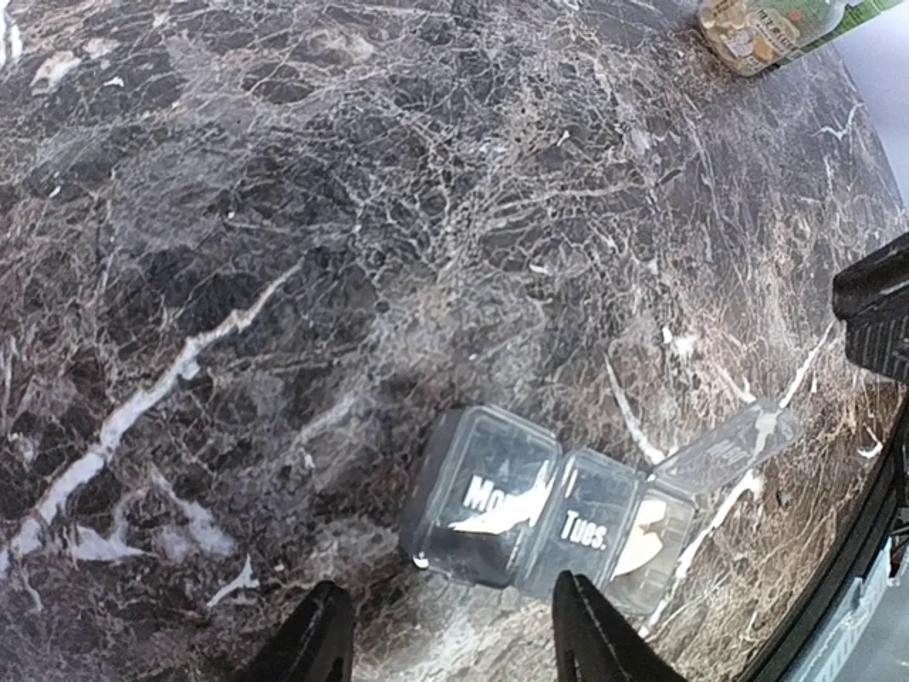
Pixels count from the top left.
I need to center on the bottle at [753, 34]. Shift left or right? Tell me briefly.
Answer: Measured against the claw, the bottle at [753, 34] lies right.
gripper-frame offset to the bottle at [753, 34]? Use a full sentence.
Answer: Go 15.6 centimetres to the right, 15.9 centimetres up and 16.6 centimetres forward.
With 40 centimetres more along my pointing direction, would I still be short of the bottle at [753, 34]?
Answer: No
